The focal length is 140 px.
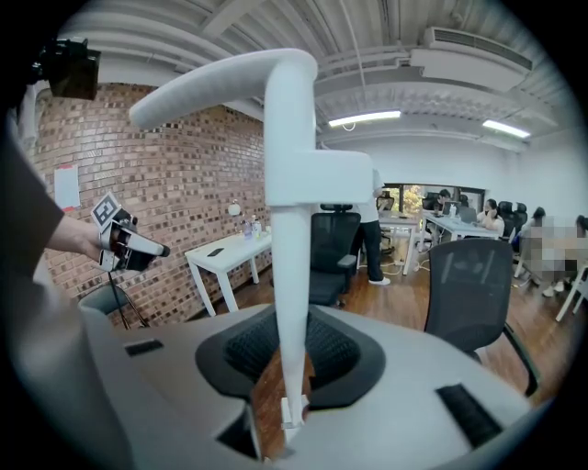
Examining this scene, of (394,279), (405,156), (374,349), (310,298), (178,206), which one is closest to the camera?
(374,349)

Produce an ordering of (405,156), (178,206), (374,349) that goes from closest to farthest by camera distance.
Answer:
(374,349) → (178,206) → (405,156)

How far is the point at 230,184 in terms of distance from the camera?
1.513 metres

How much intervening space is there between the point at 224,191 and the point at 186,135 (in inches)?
28.50

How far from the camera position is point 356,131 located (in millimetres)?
2410

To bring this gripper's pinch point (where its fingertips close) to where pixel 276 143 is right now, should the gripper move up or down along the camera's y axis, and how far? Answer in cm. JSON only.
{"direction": "up", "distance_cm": 9.2}

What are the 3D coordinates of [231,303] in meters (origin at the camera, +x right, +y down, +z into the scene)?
(-0.460, 0.521, 0.919)

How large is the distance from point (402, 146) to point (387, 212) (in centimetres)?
204.7

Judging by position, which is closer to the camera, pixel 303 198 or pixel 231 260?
pixel 303 198

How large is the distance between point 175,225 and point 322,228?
55.17 inches

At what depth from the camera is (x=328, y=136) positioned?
2.715 metres

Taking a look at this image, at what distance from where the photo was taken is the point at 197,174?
45.76 inches

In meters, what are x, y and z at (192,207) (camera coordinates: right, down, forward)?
(-0.982, -0.251, 1.158)

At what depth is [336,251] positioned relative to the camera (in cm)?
118.6

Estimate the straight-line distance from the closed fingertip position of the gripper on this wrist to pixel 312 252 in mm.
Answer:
1236

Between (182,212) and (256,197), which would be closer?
(182,212)

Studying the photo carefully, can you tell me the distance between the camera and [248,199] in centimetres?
178.9

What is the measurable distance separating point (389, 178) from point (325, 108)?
220.5 cm

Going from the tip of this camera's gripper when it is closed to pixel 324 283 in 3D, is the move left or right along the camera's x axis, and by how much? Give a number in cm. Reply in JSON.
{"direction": "right", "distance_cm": 23.1}

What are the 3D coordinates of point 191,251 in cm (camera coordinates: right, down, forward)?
(-94.3, 16.9, 110.4)

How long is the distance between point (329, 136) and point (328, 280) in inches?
123.23

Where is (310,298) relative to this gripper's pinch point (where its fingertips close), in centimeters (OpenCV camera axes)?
(10.8, 34.8, 69.5)

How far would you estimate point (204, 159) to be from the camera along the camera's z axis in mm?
1189

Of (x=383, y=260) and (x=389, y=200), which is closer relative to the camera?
(x=383, y=260)

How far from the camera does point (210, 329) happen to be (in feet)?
0.198

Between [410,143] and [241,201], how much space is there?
3.972 metres

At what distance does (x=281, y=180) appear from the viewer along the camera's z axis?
0.057 m
